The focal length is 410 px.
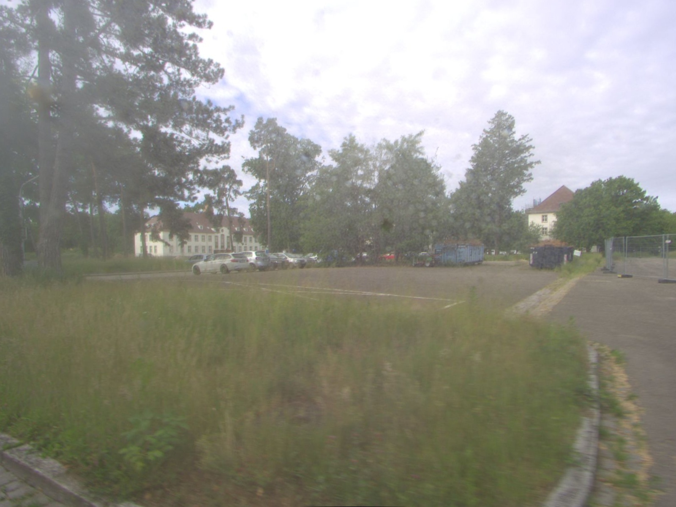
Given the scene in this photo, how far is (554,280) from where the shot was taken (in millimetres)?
20019

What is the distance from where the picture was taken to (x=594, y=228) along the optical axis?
64.9 metres

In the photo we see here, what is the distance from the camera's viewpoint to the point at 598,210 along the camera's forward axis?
226 ft

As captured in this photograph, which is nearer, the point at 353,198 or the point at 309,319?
the point at 309,319

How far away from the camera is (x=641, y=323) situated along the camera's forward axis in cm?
824

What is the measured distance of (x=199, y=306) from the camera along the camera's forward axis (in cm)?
591

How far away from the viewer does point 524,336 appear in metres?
5.47

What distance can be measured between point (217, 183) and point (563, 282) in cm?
1810

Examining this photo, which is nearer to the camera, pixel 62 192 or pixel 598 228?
pixel 62 192

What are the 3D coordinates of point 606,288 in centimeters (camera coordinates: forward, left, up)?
(1532, -1015, -126)

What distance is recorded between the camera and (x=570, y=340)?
5804 mm

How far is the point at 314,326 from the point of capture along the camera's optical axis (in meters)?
5.20

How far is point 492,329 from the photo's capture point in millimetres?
6060

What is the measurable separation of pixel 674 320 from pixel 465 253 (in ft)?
75.7

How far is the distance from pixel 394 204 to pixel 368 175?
4.88 meters

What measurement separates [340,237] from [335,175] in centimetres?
519

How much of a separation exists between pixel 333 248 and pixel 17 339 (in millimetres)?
31226

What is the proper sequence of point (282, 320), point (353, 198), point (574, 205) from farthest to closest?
point (574, 205) → point (353, 198) → point (282, 320)

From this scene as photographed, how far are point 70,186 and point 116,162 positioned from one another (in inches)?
177

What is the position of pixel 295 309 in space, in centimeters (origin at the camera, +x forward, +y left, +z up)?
(667, 67, -87)

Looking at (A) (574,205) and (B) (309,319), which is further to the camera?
(A) (574,205)

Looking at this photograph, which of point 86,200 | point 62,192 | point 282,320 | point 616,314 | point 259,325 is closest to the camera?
point 259,325

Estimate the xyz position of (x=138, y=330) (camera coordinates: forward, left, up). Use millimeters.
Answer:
(4754, 2246, -833)
